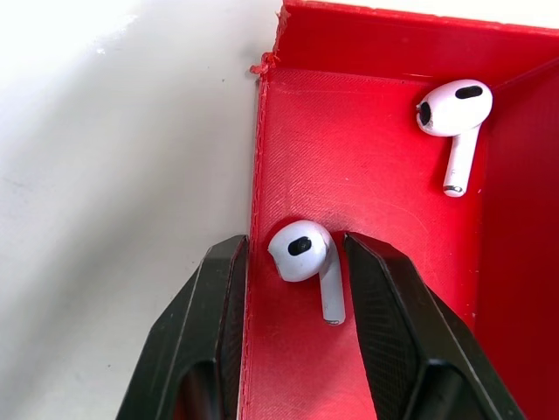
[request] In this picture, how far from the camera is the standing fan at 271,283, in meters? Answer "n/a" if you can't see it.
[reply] n/a
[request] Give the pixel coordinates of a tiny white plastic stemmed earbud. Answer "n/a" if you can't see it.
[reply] 302,263
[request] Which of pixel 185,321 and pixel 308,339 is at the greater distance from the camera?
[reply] Pixel 308,339.
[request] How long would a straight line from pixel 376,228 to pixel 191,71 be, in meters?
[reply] 0.071 metres.
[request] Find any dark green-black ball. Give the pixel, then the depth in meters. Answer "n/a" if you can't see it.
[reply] n/a
